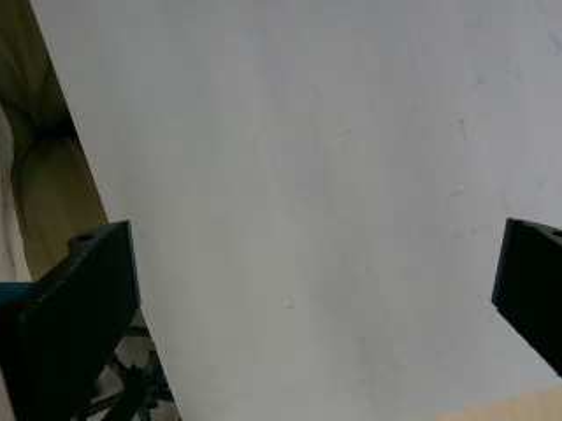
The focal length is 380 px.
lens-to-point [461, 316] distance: 249 millimetres
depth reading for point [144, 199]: 248 millimetres
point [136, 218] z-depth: 250 millimetres
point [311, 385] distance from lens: 258 millimetres
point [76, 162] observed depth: 382 millimetres
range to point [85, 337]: 74 millimetres
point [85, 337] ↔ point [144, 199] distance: 184 millimetres
